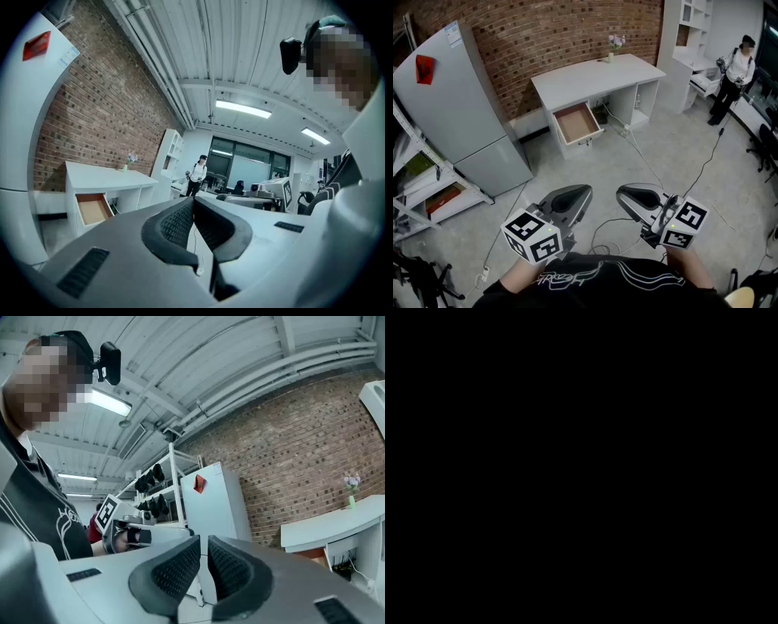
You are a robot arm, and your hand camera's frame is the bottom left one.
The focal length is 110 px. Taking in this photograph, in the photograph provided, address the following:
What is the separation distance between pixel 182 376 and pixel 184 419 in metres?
0.711

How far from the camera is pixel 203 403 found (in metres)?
1.657

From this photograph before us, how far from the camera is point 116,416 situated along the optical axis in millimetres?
2094

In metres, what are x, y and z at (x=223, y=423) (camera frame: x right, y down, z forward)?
(0.538, -0.842, 1.930)

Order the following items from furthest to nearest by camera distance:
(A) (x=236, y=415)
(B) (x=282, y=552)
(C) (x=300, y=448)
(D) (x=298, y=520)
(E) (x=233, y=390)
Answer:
(A) (x=236, y=415) → (E) (x=233, y=390) → (C) (x=300, y=448) → (D) (x=298, y=520) → (B) (x=282, y=552)

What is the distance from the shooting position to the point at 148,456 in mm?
3033

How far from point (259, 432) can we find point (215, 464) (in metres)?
0.987

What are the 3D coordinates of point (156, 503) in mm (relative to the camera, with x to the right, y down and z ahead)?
(-496, 455, 1494)

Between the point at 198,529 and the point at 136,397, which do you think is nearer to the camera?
the point at 198,529

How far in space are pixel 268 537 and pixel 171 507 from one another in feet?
5.652

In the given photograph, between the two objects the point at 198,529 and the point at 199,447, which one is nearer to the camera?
the point at 198,529

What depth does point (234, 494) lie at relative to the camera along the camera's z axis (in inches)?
46.29

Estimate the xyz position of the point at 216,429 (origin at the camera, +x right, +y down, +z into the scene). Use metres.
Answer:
(0.426, -0.744, 1.998)

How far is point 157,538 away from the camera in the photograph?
6.09 inches

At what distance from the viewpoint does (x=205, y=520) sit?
107.1 cm

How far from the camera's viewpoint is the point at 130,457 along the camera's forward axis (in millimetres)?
2974

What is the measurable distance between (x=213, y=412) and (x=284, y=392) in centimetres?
123.4

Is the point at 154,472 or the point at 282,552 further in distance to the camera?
the point at 154,472

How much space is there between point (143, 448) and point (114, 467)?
1826 millimetres

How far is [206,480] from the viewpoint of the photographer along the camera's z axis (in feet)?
3.768

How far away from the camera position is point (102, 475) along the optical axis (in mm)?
3950

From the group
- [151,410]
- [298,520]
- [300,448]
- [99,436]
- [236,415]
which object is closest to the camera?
[298,520]

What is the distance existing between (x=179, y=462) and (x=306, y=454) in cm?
179.6
